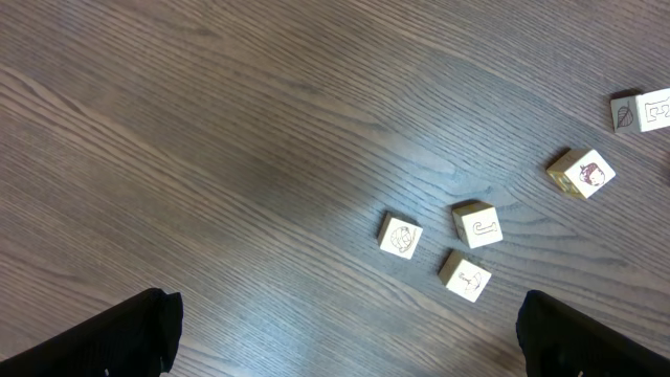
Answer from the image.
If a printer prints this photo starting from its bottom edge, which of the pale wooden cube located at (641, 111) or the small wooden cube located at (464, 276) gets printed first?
the small wooden cube
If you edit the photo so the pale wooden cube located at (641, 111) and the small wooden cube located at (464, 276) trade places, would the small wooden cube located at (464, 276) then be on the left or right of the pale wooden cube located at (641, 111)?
right
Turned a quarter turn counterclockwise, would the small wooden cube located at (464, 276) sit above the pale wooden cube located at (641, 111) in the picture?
no
